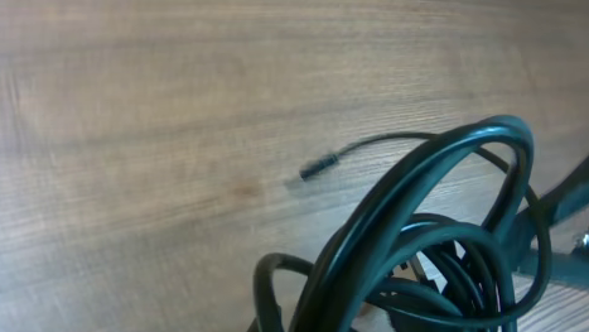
**Question:** What's the range from the camera to the surface at (114, 43)?
1. 5.9 inches
2. 16.6 inches
3. 9.9 inches
4. 27.9 inches
**Answer:** 3. 9.9 inches

**Question:** Given the surface at (5, 299) and the surface at (352, 183), return the one closer to the camera.
1. the surface at (352, 183)
2. the surface at (5, 299)
**Answer:** 2. the surface at (5, 299)

**Question:** Depth ordering question: the surface at (302, 9) in front of the surface at (18, 53) relative to the camera?
1. No
2. Yes
**Answer:** 1. No

**Question:** What is the direct line distance between the surface at (34, 155) and the surface at (308, 317)?
1. 13.2 inches
2. 7.9 inches
**Answer:** 2. 7.9 inches

